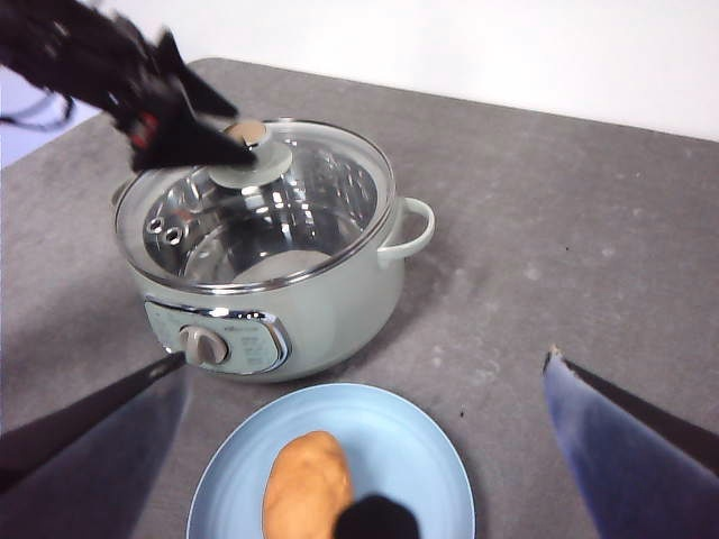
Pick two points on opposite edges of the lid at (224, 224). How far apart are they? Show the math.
Actual span ~ 22.8 cm
Opposite edges: (131, 263), (385, 159)
Span in pixels = sqrt((385 - 131)**2 + (263 - 159)**2) = 274 px
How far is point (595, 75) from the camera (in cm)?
69.4
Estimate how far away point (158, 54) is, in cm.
37.9
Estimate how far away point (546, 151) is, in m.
0.686
